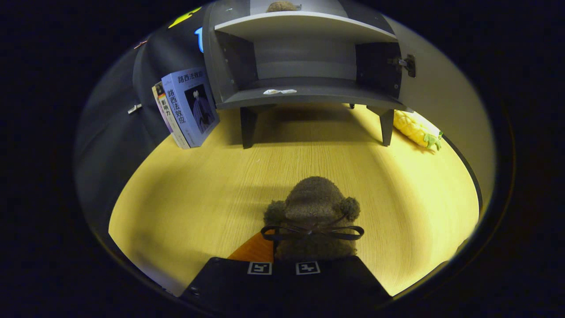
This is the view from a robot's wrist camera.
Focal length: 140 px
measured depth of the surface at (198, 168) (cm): 27.8
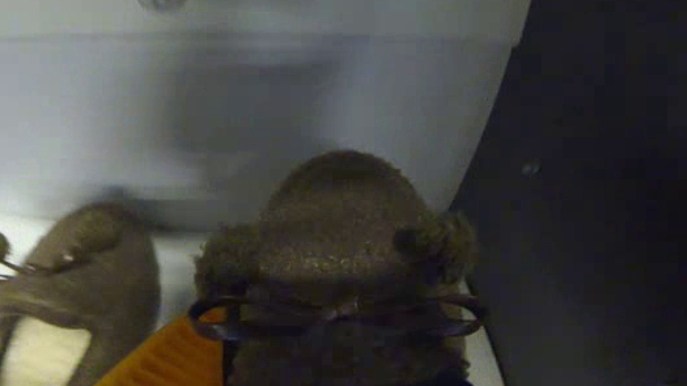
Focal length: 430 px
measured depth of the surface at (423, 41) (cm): 20.4
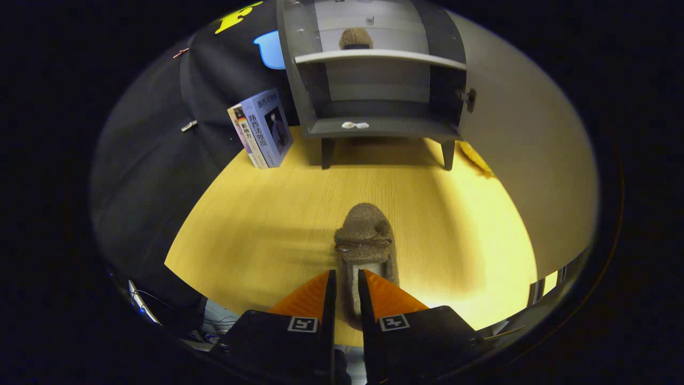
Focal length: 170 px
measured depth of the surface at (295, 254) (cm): 30.4
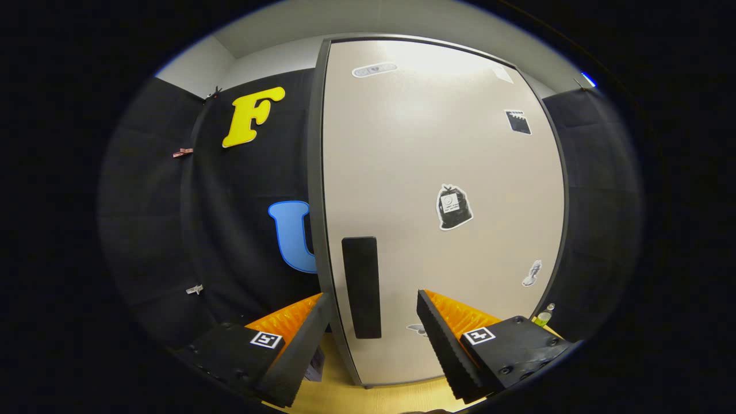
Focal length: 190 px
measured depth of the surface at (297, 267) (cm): 62.6
